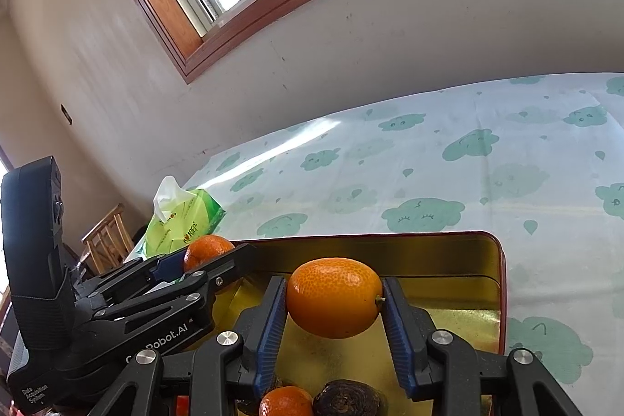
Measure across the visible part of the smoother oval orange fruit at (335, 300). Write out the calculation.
Real span ~ 3.4 cm
Edge pixels: (335, 257), (335, 339)
Apparent span = 339 - 257 = 82 px
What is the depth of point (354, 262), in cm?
11.7
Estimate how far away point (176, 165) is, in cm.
115.5
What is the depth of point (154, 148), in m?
1.130
